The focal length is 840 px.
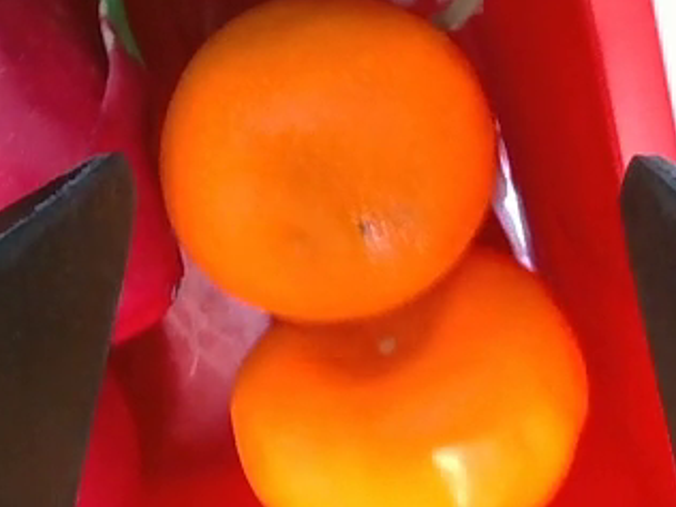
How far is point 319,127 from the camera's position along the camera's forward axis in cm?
18.0

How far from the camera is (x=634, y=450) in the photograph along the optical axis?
0.672 feet

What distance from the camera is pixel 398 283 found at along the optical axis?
19.1cm

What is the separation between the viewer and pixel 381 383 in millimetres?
195

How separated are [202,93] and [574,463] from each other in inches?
5.05

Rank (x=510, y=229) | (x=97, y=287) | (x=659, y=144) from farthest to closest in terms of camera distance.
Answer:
(x=510, y=229) > (x=659, y=144) > (x=97, y=287)

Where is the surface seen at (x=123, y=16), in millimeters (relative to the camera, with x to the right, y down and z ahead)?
(-52, -57, 203)

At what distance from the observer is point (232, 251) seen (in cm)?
18.9

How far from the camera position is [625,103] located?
16.8 centimetres

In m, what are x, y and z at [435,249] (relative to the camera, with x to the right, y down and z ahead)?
(0.021, -0.001, 0.191)

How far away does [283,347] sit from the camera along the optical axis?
21.0 centimetres

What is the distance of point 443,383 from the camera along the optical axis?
193 mm

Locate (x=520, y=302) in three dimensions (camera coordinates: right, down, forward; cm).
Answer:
(4.3, 1.1, 20.5)

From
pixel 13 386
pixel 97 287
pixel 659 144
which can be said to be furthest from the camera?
pixel 659 144

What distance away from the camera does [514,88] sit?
218 millimetres

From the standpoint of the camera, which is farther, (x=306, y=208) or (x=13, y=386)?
(x=306, y=208)

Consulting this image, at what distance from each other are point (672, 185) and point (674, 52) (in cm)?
14.4

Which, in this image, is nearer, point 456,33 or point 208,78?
point 208,78

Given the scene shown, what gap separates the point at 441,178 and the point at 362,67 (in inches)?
1.17

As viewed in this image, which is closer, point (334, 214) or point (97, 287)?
point (97, 287)

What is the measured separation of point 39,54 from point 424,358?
106mm

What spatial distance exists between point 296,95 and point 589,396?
10.7 centimetres
